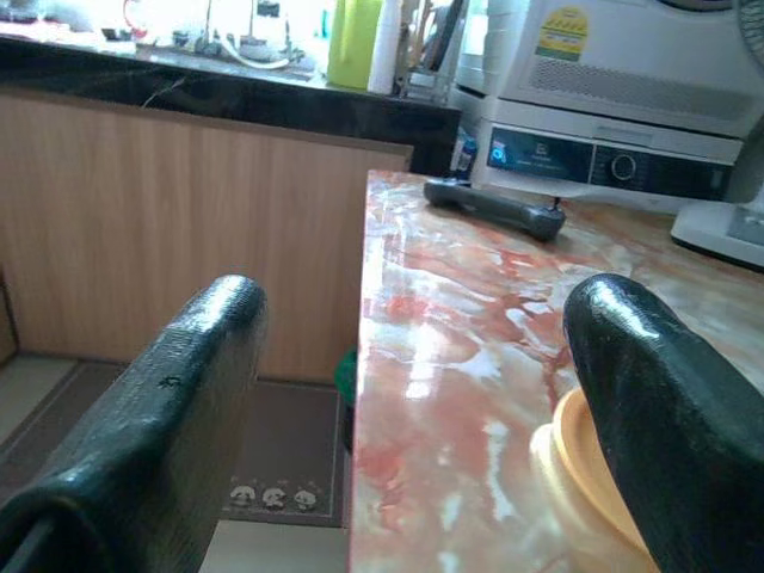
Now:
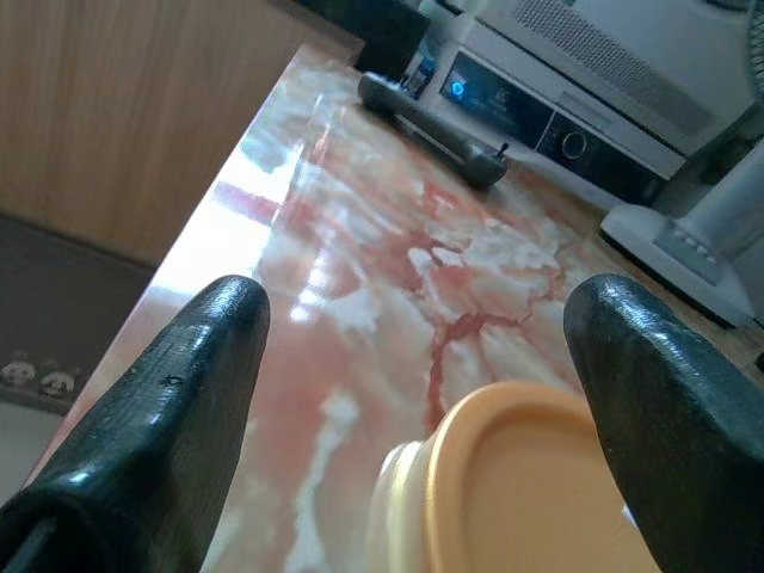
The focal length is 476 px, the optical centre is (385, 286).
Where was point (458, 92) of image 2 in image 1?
[504, 160]
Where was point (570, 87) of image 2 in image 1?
[601, 121]
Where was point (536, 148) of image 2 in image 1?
[589, 181]
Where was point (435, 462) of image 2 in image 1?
[559, 432]
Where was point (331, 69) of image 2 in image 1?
[397, 183]
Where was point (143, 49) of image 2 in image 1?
[250, 211]
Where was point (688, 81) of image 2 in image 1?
[710, 78]
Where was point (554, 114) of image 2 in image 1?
[595, 147]
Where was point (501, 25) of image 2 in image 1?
[523, 96]
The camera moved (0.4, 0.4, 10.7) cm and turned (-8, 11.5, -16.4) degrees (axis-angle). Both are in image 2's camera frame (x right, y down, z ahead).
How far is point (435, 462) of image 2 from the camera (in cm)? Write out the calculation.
In image 1: (559, 432)
Lens distortion: small
With the camera's turn undone = (559, 432) rotated by (8, -11.5, 16.4) degrees = (419, 384)
Disparity in y = 384 - 462 = -78 px
Pixels from centre = 384 - 286 = 98 px
Depth = (focal length * move down - pixels from centre * move ahead) / disparity = (476 * 0.4 - 98 * 10.7) / (-78) = (190.4 - 1048.6) / (-78) = -858.2 / (-78) = 11.0 cm
